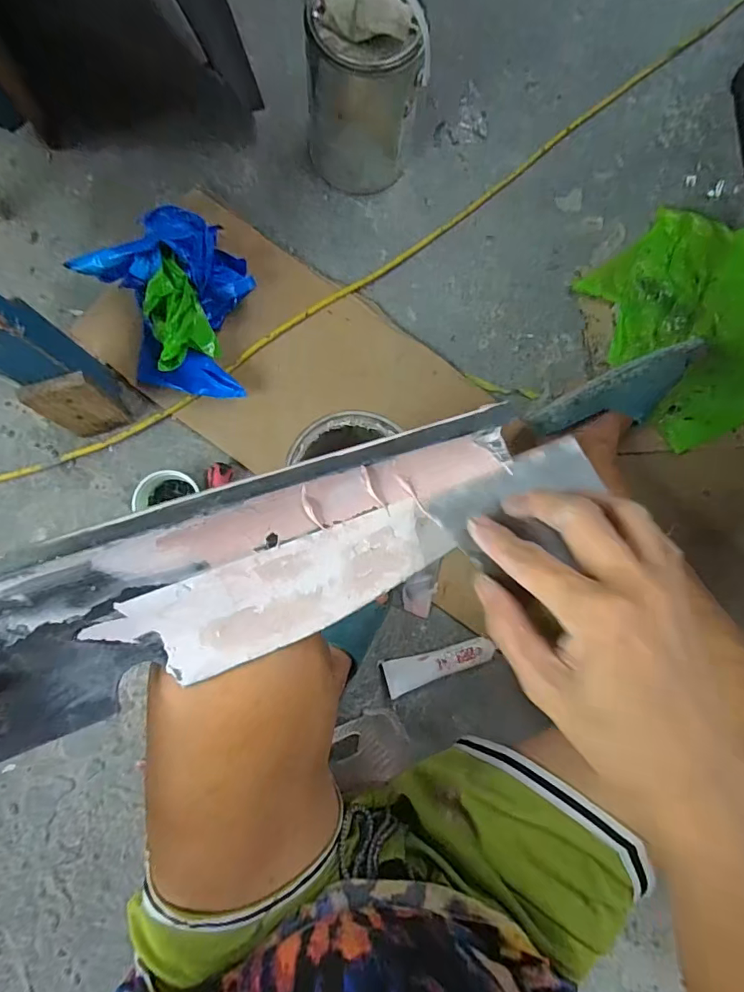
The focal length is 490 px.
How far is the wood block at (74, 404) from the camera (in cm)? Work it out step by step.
Edge pixels: (17, 392), (132, 419)
Physical size: about 16.1 cm
Size in the image = sqrt((132 - 17)^2 + (419 - 392)^2) = 118 px
Depth = focal length * physical size / size in the image = 490 * 16.1 / 118 = 66.9 cm
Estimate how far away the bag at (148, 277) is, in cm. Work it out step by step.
Edge pixels: (138, 237), (241, 398)
Physical size: about 28.0 cm
Size in the image = sqrt((241 - 138)^2 + (398 - 237)^2) = 191 px
Depth = focal length * physical size / size in the image = 490 * 28.0 / 191 = 71.8 cm
